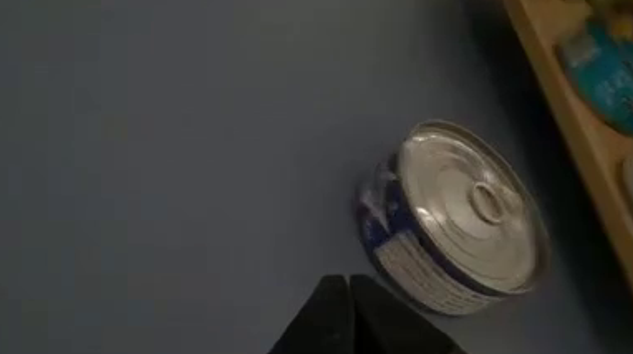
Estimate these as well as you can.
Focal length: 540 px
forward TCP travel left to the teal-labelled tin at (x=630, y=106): 22 cm.
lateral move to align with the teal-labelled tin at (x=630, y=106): Right 19 cm.
